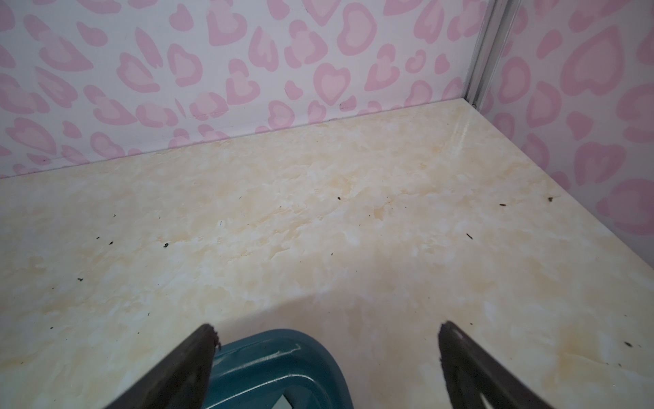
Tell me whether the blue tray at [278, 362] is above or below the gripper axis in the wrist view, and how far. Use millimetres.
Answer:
103 millimeters down
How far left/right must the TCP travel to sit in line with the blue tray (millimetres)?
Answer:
37 millimeters left
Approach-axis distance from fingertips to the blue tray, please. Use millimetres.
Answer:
50 millimeters
